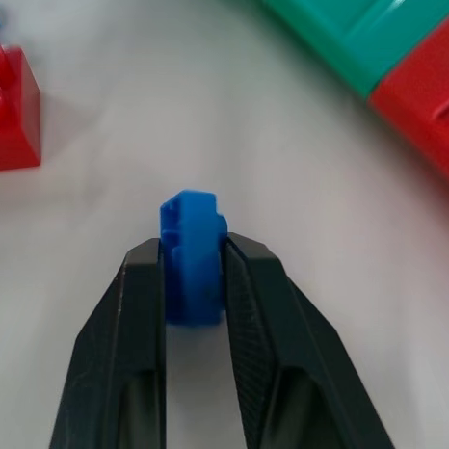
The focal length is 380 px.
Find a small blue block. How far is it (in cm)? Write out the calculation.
Location: (190, 252)
Opposite edges: (194, 191), (194, 327)
Size in the image = 327 - 191 = 136 px
Actual size ≈ 3.2 cm
Depth = focal length * actual size / size in the image = 380 * 3.2 / 136 = 8.9 cm
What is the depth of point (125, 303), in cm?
6.8
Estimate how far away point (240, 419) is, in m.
0.079
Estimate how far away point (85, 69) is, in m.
0.135
